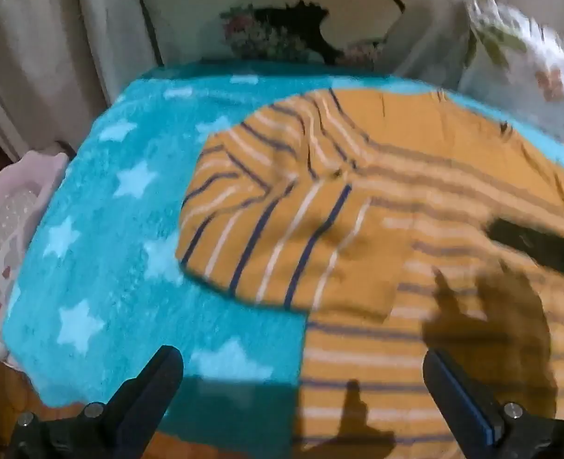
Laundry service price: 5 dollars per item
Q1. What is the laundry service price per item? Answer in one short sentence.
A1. The laundry service price is 5 dollars per item.

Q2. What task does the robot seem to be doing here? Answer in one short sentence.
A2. It seems to be folding a striped garment.

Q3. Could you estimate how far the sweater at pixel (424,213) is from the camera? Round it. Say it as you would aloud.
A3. ten inches

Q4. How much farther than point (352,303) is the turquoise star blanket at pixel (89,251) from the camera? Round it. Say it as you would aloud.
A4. two inches

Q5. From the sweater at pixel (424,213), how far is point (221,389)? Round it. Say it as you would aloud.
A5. nine inches

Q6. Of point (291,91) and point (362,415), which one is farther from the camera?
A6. point (291,91)

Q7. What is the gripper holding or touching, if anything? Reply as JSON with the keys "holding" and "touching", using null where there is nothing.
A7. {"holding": null, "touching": null}

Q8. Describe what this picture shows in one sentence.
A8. A partly folded mustard-yellow garment with dark and pale stripes lies on a turquoise surface with a white star pattern, with dark gripper fingers at the bottom of the view.

